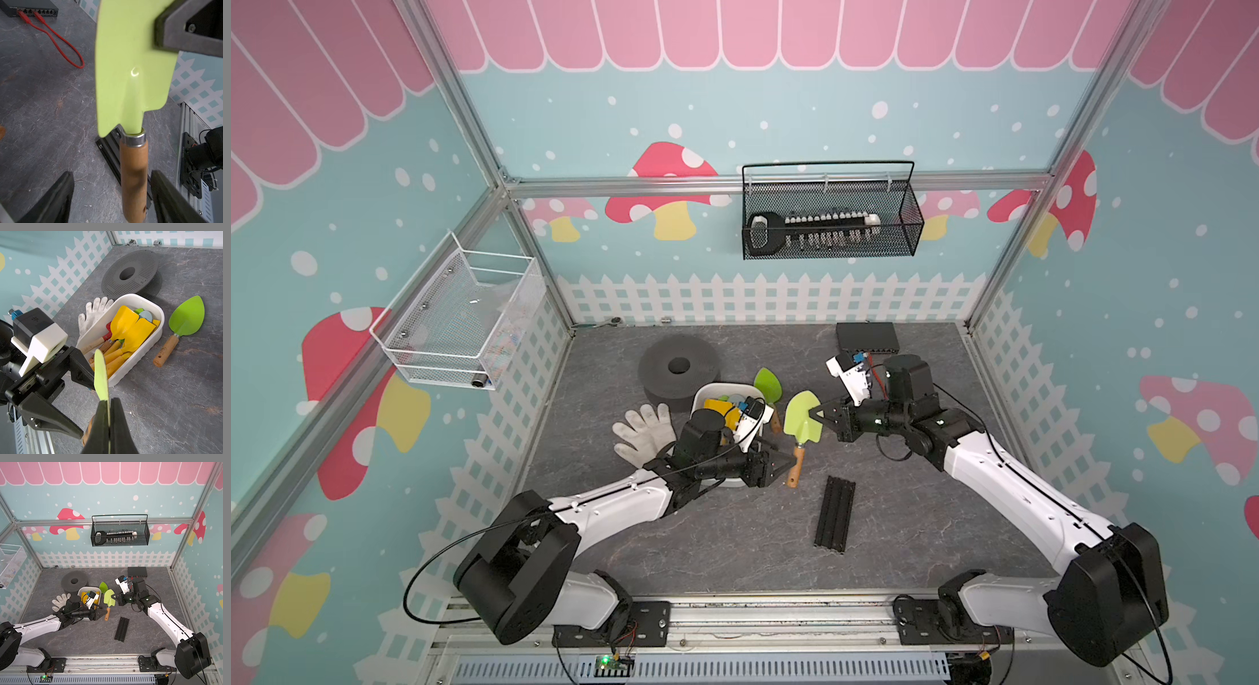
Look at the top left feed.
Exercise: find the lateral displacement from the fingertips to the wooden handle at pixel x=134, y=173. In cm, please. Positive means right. +1.7
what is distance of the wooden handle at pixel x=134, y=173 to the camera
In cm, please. 8.9
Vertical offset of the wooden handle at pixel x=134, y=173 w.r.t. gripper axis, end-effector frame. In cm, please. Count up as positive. +0.8
